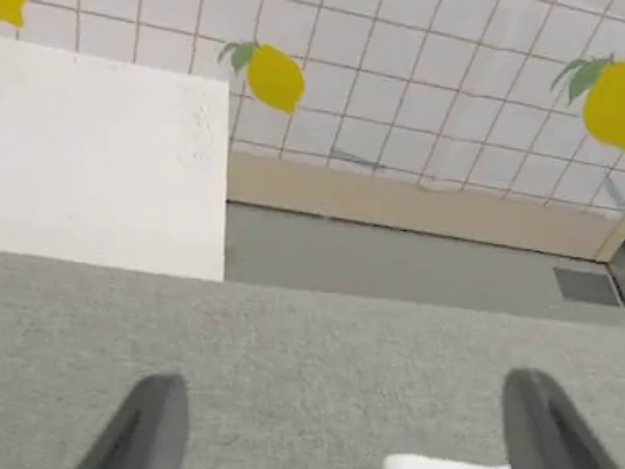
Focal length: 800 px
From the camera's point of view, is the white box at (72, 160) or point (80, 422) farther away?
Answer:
the white box at (72, 160)
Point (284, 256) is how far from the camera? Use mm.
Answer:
That's 836 mm.
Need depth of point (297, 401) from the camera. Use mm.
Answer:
The depth is 249 mm.
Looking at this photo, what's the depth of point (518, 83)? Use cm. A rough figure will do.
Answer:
The depth is 78 cm.
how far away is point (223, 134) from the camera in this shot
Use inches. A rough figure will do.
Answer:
Close to 28 in.
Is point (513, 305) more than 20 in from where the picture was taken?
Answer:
Yes
